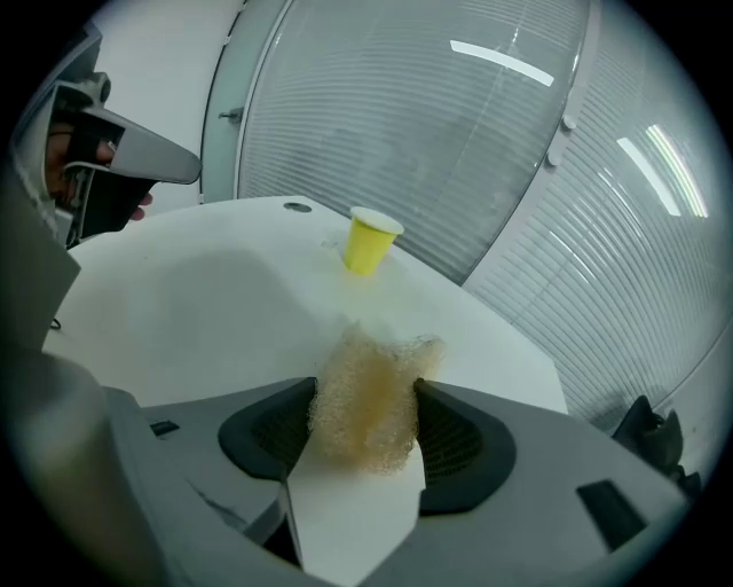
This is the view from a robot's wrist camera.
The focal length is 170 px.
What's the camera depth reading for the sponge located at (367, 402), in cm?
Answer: 8.3
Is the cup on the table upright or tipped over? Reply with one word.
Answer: Upright
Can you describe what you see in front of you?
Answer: I'm holding a tan, porous, fibrous object between my gripper's dark fingertips above a white table. A yellow cup sits on the table, and ribbed translucent panels stand behind it. At the left, part of a person's hand can be seen by another grey and black device.
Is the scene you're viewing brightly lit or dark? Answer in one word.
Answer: Bright
